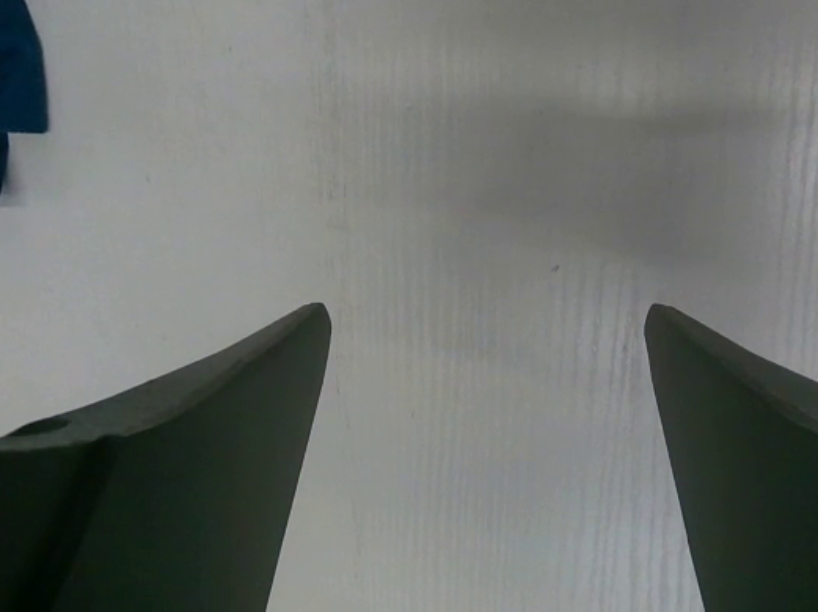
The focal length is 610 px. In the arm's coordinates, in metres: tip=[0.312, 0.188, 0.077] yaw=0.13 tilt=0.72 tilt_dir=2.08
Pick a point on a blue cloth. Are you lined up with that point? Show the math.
Blue cloth: at (13, 58)
Going straight down, the gripper lands at: (543, 255)
Error right in the image ≈ -0.221 m
Error up in the image ≈ 0.070 m
Image right, in the arm's axes = (cos(yaw), sin(yaw)) = (cos(0.13), sin(0.13)) = (0.992, 0.130)
Image up, in the arm's axes = (-sin(yaw), cos(yaw)) = (-0.130, 0.992)
Move = error right × image right + error up × image up = -0.221 × (0.992, 0.130) + 0.070 × (-0.130, 0.992) = (-0.228, 0.041) m
Target = tip + move = (0.312, 0.188) + (-0.228, 0.041) = (0.084, 0.229) m
Length of the move = √((-0.228)² + 0.041²) = 0.232 m
Lined up (within 0.02 m)? 0.232 ≥ 0.02, so no
